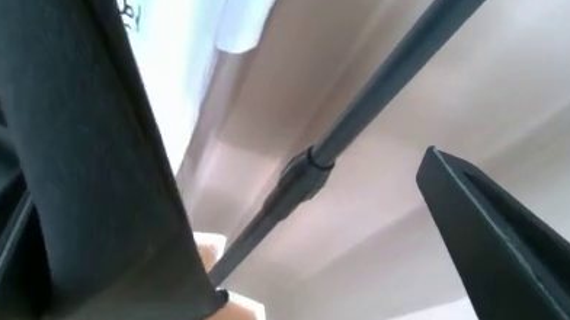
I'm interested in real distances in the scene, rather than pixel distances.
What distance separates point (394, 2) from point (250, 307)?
2.700 feet

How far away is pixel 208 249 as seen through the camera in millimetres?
1171

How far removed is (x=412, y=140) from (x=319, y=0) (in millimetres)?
201

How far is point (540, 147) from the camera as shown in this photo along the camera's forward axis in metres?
0.474

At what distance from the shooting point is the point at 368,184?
2.087ft

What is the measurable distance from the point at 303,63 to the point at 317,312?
1.586 feet

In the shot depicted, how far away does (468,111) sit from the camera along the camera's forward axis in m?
0.495

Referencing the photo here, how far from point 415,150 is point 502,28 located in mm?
182

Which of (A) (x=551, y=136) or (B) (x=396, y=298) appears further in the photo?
(B) (x=396, y=298)

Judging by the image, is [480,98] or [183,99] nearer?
[480,98]

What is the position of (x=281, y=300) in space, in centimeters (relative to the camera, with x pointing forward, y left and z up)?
(101.8, 1.0, -30.6)

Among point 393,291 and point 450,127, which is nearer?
point 450,127

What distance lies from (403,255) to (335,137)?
0.401 meters

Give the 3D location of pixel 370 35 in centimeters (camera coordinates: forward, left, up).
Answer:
(60.3, -10.1, 15.1)

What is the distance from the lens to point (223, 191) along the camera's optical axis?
1.000 meters

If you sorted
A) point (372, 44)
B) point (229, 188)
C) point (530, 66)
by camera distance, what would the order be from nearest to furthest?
point (530, 66), point (372, 44), point (229, 188)

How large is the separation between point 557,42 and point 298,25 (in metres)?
0.301

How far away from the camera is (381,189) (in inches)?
25.27

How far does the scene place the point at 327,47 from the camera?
648 mm

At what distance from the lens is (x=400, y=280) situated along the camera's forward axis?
685mm

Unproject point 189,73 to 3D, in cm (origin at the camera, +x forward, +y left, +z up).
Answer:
(62.5, 12.9, 11.6)

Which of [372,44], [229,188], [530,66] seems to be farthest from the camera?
[229,188]

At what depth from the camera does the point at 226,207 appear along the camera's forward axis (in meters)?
1.051
